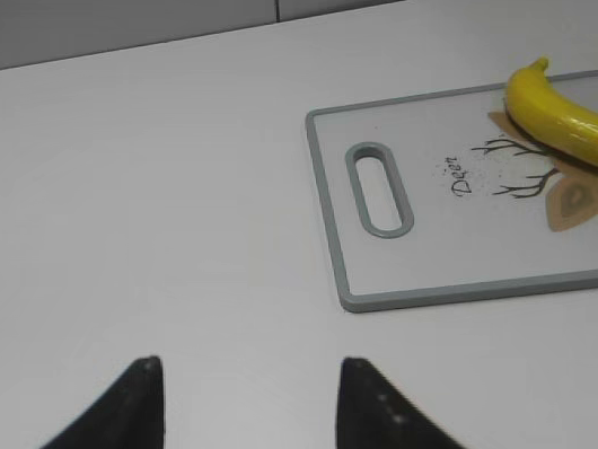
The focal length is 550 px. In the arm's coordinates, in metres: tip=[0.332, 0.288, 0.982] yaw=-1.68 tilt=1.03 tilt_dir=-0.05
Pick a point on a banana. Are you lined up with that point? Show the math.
Banana: at (566, 126)
Where the gripper would land if it went straight down: below the picture
Error right in the picture ~ 0.227 m
Error up in the picture ~ 0.289 m
Picture right, in the arm's axes = (cos(yaw), sin(yaw)) = (cos(-1.68), sin(-1.68)) = (-0.109, -0.994)
Picture up, in the arm's axes = (-sin(yaw), cos(yaw)) = (0.994, -0.109)
Move = error right * picture right + error up * picture up = 0.227 * (-0.109, -0.994) + 0.289 * (0.994, -0.109) = (0.263, -0.257) m
New position = tip + move = (0.332, 0.288) + (0.263, -0.257) = (0.595, 0.031) m
Distance to move = sqrt(0.263**2 + (-0.257)**2) = 0.368 m
Lined up (within 0.02 m)? 0.368 >= 0.02, so no
